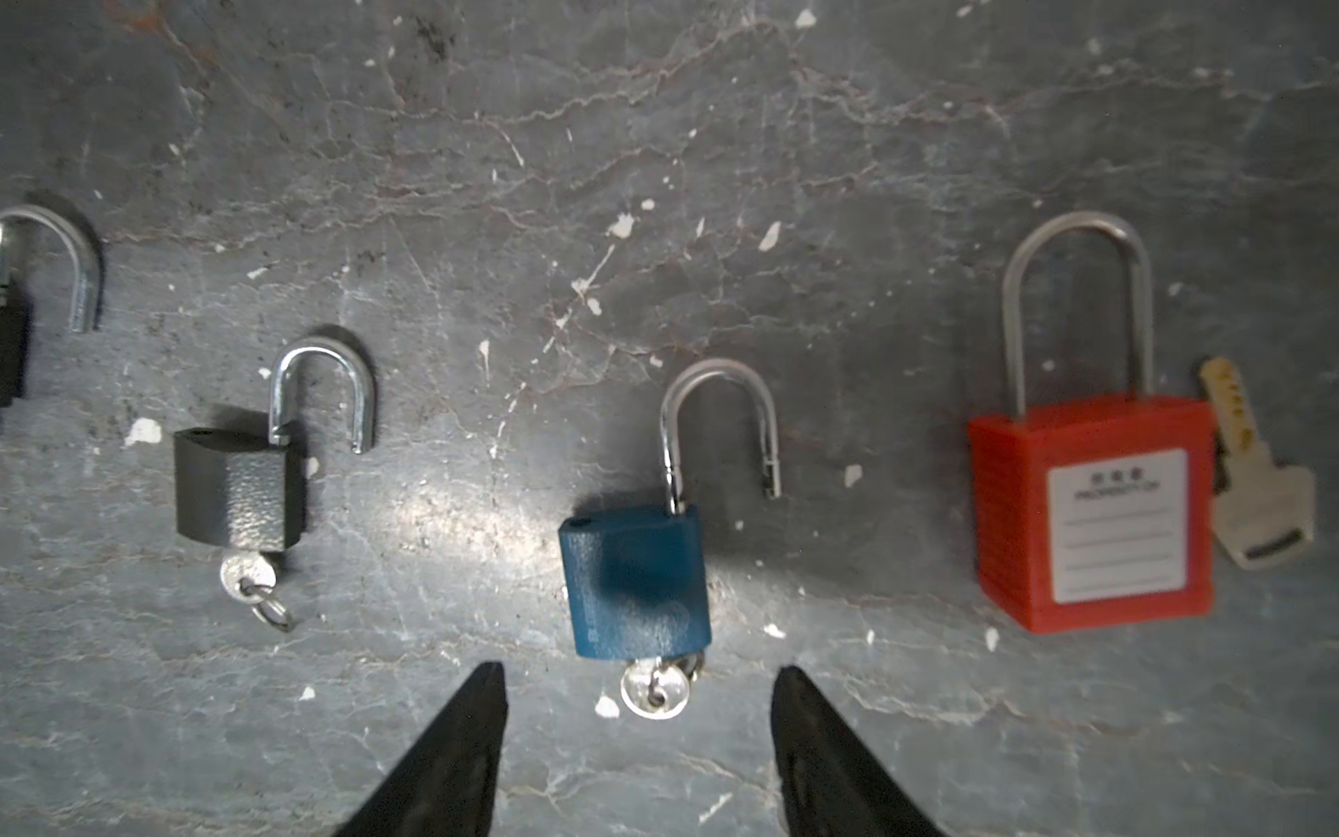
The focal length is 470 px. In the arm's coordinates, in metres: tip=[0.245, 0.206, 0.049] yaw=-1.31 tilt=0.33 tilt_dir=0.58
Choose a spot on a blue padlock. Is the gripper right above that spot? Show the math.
Blue padlock: pixel (634, 568)
Going straight down, the gripper lands at: (646, 610)
Error right in the image ≈ -0.003 m
Error up in the image ≈ 0.011 m
Image right, in the arm's axes = (cos(yaw), sin(yaw)) = (cos(-1.31), sin(-1.31)) = (0.258, -0.966)
Image up, in the arm's axes = (-sin(yaw), cos(yaw)) = (0.966, 0.258)
Move = error right × image right + error up × image up = -0.003 × (0.258, -0.966) + 0.011 × (0.966, 0.258) = (0.010, 0.006) m
Goal = tip + move = (0.245, 0.206) + (0.010, 0.006) = (0.255, 0.212) m
Distance to move = √(0.010² + 0.006²) = 0.012 m
Lined up (within 0.02 m)? 0.012 < 0.02, so yes
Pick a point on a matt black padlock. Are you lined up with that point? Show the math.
Matt black padlock: pixel (239, 472)
Going straight down, the gripper lands at: (646, 610)
Error right in the image ≈ -0.111 m
Error up in the image ≈ 0.032 m
Image right, in the arm's axes = (cos(yaw), sin(yaw)) = (cos(-1.31), sin(-1.31)) = (0.258, -0.966)
Image up, in the arm's axes = (-sin(yaw), cos(yaw)) = (0.966, 0.258)
Move = error right × image right + error up × image up = -0.111 × (0.258, -0.966) + 0.032 × (0.966, 0.258) = (0.002, 0.115) m
Goal = tip + move = (0.245, 0.206) + (0.002, 0.115) = (0.247, 0.321) m
Distance to move = √(0.002² + 0.115²) = 0.115 m
Lined up (within 0.02 m)? 0.115 ≥ 0.02, so no
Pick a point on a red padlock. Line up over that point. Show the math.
Red padlock: pixel (1095, 472)
Going straight down, the gripper lands at: (646, 610)
Error right in the image ≈ 0.098 m
Error up in the image ≈ 0.038 m
Image right, in the arm's axes = (cos(yaw), sin(yaw)) = (cos(-1.31), sin(-1.31)) = (0.258, -0.966)
Image up, in the arm's axes = (-sin(yaw), cos(yaw)) = (0.966, 0.258)
Move = error right × image right + error up × image up = 0.098 × (0.258, -0.966) + 0.038 × (0.966, 0.258) = (0.062, -0.085) m
Goal = tip + move = (0.245, 0.206) + (0.062, -0.085) = (0.307, 0.121) m
Distance to move = √(0.062² + (-0.085)²) = 0.105 m
Already lined up (within 0.02 m)? 0.105 ≥ 0.02, so no
